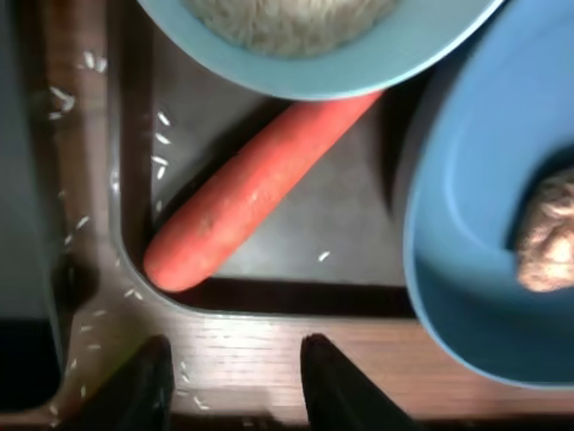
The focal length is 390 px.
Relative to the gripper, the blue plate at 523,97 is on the right.
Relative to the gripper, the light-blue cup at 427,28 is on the right.
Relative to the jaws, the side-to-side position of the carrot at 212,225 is 0.4 in left.
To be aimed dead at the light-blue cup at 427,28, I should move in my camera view up.
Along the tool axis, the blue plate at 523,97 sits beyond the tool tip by 3.9 in.
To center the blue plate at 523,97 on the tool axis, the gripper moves 4.8 in right and 1.8 in up.
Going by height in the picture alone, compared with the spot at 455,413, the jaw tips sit higher.
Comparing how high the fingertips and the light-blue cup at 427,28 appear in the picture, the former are lower.
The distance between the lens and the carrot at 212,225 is 6.0 in.
